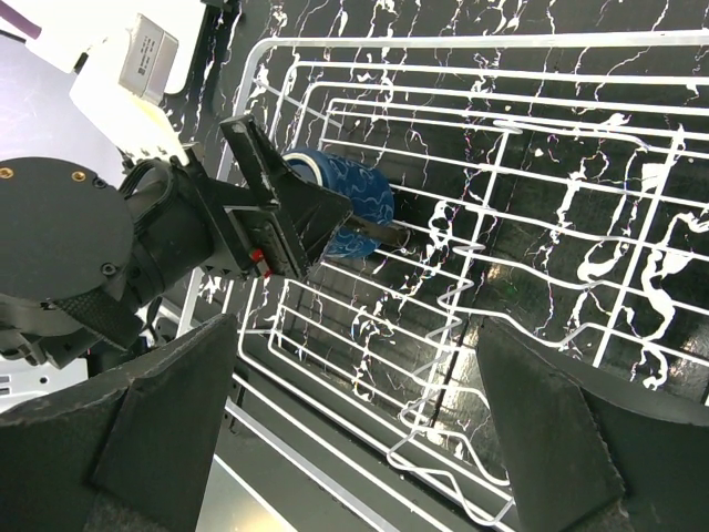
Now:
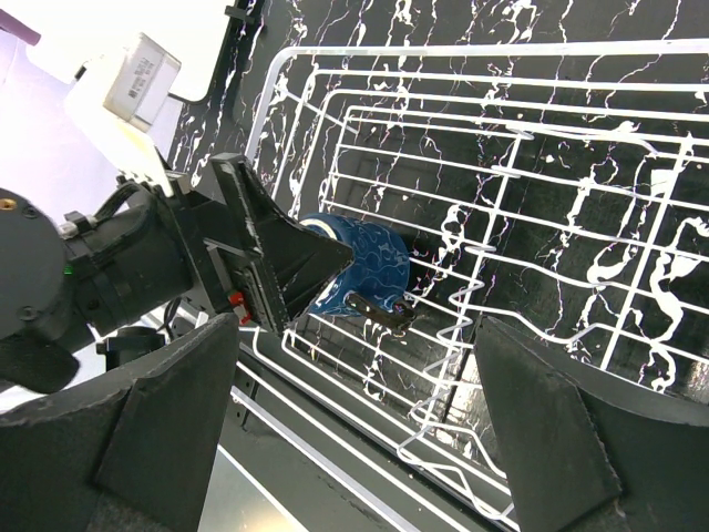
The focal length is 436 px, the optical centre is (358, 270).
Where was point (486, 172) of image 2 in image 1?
[474, 167]
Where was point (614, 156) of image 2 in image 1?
[604, 150]
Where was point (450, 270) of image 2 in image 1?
[438, 269]
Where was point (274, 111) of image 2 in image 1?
[254, 104]
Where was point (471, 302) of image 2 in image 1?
[460, 302]
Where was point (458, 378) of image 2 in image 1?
[447, 379]
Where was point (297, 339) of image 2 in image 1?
[283, 340]
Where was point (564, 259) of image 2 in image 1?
[554, 257]
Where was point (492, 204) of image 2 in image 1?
[480, 200]
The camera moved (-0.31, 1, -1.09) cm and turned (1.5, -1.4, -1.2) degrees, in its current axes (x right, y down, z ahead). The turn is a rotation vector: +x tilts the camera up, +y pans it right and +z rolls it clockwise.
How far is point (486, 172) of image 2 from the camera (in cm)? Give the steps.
In image 1: (474, 167)
Lens distortion: small
Without the rotation = (474, 167) rotated by (-1.5, 1.4, 1.2) degrees = (487, 181)
Parallax in y = 181 - 172 = 9 px, too small to triangulate
Depth ≈ 37.7 cm
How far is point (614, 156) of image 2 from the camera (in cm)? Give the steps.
In image 1: (604, 150)
Lens distortion: small
Without the rotation = (604, 150) rotated by (-1.5, 1.4, 1.2) degrees = (619, 166)
Parallax in y = 166 - 156 = 10 px
Pixels from centre = 166 - 270 = -104 px
Depth = (focal length × move down - pixels from centre × move ahead) / parallax = (436 × 1 - (-104) × (-1.09)) / 10 = (436 - 113.36) / 10 = 322.64 / 10 = 32.3 cm
